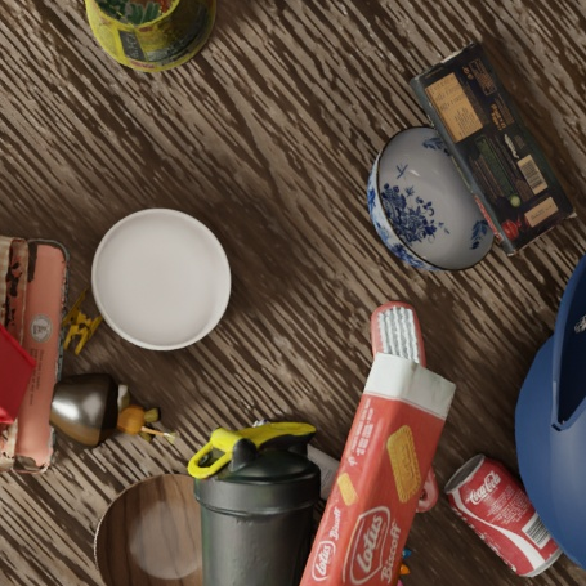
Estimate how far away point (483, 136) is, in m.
0.890
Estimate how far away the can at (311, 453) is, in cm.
94.1
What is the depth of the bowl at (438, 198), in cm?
89.6
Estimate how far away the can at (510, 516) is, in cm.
94.0
